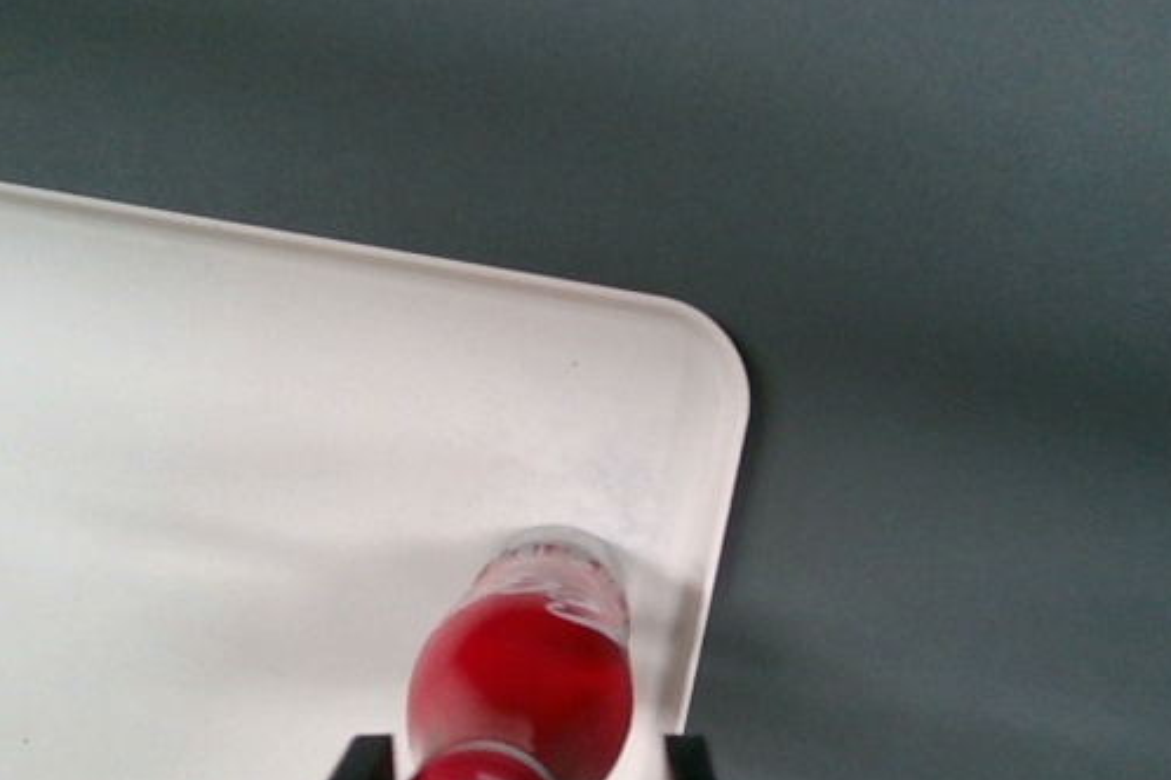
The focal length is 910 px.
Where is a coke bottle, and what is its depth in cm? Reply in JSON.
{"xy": [518, 710], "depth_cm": 17.3}
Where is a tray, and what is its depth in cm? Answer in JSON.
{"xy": [163, 480], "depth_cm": 32.8}
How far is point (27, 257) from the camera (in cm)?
32.7
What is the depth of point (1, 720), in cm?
34.0
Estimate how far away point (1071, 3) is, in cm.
28.7
